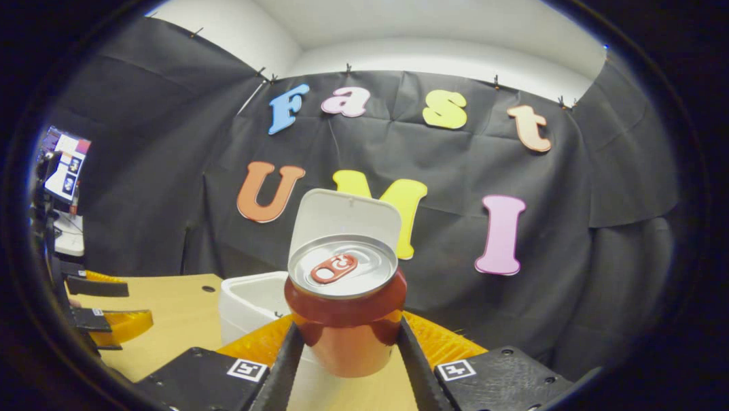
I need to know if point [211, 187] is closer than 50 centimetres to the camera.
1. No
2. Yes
1

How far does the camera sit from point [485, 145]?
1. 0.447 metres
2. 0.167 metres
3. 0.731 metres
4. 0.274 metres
3

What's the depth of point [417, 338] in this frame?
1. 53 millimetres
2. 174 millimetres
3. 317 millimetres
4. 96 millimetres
4

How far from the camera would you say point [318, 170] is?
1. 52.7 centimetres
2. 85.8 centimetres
2

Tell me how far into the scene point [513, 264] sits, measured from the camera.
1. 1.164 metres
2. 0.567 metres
2

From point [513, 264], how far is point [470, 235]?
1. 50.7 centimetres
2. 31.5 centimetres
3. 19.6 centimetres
3

